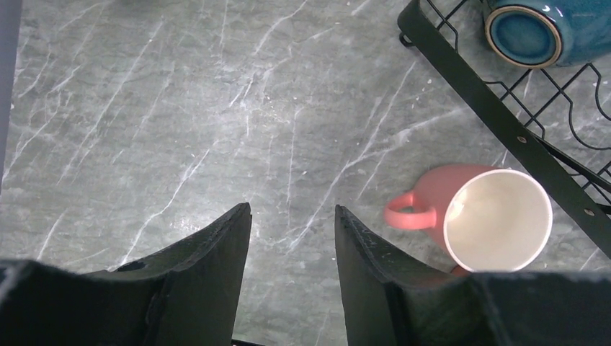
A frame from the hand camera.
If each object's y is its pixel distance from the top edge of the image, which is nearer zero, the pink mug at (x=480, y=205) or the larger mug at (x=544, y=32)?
The larger mug
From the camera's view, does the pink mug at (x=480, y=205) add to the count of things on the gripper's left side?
No
